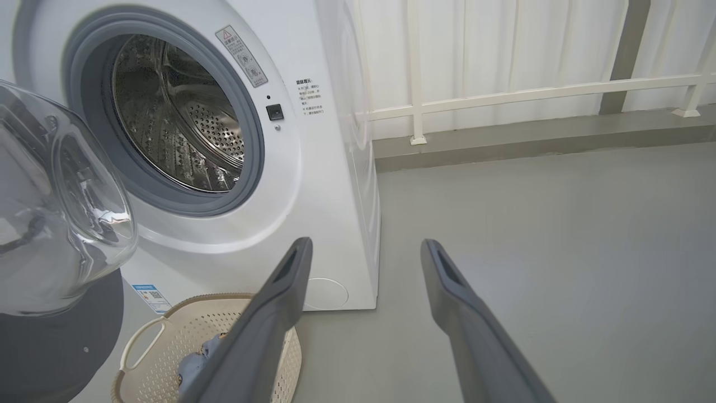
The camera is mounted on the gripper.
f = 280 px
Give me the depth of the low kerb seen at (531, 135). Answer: Around 43.6 inches.
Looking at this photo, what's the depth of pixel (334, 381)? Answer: Around 19.3 inches.
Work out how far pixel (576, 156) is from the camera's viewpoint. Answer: Around 40.9 inches.
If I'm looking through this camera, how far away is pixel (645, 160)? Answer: Around 36.6 inches.
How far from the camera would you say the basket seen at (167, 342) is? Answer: Around 20.1 inches.
